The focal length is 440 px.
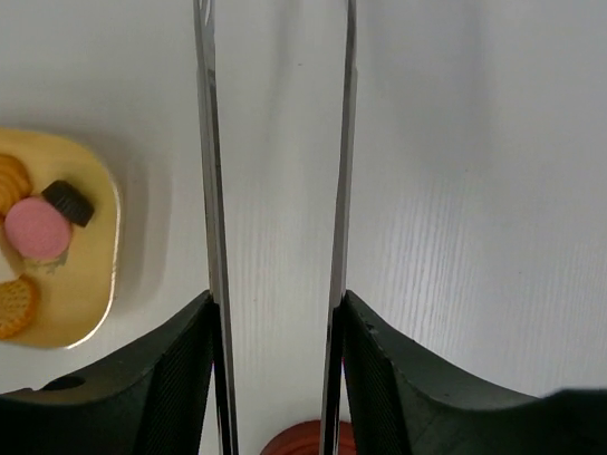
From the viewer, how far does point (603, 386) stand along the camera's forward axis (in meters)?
0.305

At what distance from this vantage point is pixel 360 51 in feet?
0.950

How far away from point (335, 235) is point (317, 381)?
4.20 inches

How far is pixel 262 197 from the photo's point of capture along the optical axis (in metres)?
0.302

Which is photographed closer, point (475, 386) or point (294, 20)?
point (475, 386)

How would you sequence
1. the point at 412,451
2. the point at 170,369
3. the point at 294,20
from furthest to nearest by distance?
1. the point at 294,20
2. the point at 170,369
3. the point at 412,451

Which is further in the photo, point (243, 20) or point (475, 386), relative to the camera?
point (243, 20)

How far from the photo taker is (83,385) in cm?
6.8

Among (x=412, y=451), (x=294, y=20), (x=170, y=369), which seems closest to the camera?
(x=412, y=451)

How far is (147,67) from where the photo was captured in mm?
295

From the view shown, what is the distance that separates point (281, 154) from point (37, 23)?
0.192 metres

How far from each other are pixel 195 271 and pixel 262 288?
49mm

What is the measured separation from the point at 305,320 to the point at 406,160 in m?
0.131

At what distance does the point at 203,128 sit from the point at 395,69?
13.4cm

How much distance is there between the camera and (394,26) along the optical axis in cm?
28.7

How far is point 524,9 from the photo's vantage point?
0.930ft

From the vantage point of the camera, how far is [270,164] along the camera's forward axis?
29.9cm

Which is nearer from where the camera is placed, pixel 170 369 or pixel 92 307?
pixel 170 369

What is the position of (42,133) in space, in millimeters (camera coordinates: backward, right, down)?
(-277, -169, -61)

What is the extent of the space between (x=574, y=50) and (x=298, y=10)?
17.9 centimetres

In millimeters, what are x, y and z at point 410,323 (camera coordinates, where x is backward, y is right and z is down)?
(-307, 74, 67)

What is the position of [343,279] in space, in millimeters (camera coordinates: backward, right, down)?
(-305, 27, 36)

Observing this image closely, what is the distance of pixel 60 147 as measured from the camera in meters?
0.285
